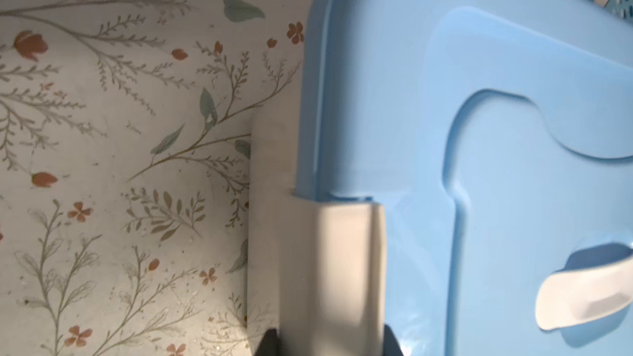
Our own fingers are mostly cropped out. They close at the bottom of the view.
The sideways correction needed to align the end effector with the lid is 3.2 inches to the right.
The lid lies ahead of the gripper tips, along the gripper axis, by 2.2 inches.
